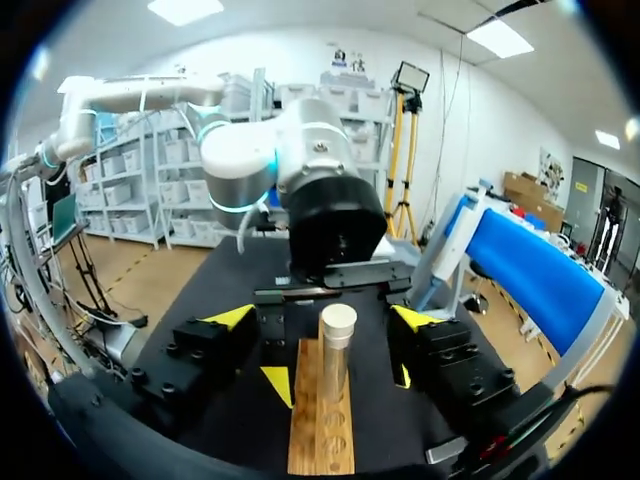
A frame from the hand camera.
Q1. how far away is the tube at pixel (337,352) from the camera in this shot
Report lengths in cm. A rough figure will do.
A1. 13 centimetres.

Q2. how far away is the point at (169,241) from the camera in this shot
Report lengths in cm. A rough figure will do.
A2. 199 centimetres.

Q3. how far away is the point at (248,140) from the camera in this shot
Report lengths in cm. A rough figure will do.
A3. 24 centimetres.

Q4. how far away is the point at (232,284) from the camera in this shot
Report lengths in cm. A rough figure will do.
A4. 47 centimetres.

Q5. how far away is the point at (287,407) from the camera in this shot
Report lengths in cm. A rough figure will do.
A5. 22 centimetres.

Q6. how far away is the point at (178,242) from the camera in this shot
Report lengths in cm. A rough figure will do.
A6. 199 centimetres.

